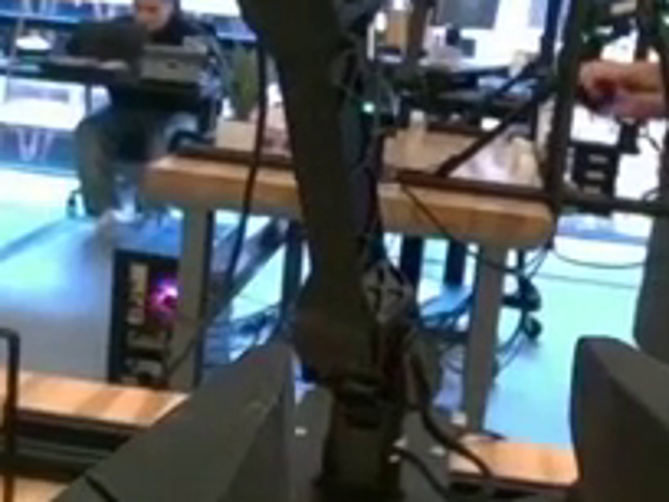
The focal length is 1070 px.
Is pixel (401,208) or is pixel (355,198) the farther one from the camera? pixel (401,208)
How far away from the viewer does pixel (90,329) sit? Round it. approx. 3.3 m
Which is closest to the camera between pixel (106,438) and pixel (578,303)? pixel (106,438)
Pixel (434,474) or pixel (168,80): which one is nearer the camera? pixel (434,474)
